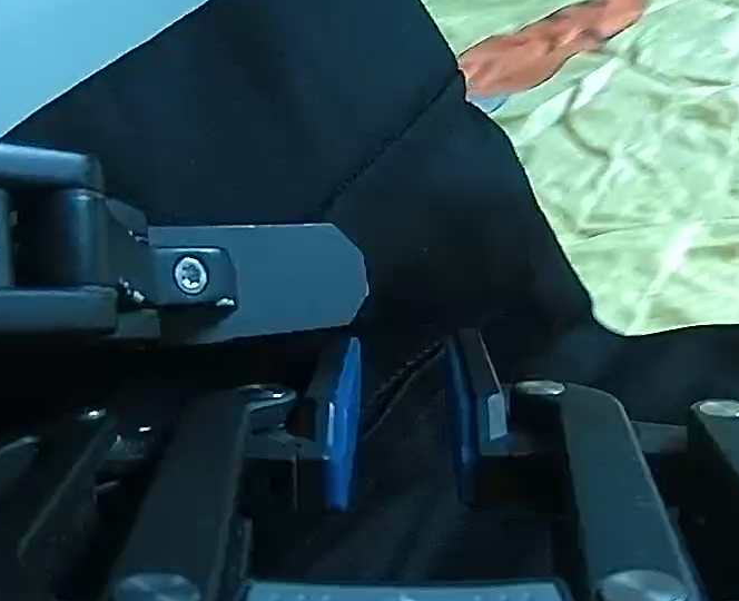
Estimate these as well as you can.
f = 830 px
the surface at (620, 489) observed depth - 0.075 m
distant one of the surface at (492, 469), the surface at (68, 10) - the surface at (68, 10)
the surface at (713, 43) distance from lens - 0.466 m
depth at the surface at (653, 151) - 0.382 m
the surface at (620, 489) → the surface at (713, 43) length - 0.468 m
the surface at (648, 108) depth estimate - 0.418 m
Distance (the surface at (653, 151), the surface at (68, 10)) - 0.753 m
